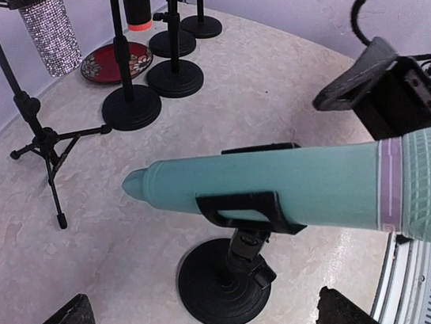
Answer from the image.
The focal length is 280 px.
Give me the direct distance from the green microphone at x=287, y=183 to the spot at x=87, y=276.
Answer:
A straight line from the green microphone at x=287, y=183 to the spot at x=87, y=276 would be 306 millimetres long.
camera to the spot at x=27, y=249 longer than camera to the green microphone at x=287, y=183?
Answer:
yep
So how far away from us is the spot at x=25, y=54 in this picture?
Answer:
Along the camera's viewing axis, the spot at x=25, y=54 is 442 millimetres out.
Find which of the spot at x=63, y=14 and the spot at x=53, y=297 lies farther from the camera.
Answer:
Comparing how far the spot at x=63, y=14 and the spot at x=53, y=297 are from the camera, the farther is the spot at x=53, y=297.
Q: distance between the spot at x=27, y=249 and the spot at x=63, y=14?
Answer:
The straight-line distance between the spot at x=27, y=249 and the spot at x=63, y=14 is 314 millimetres.
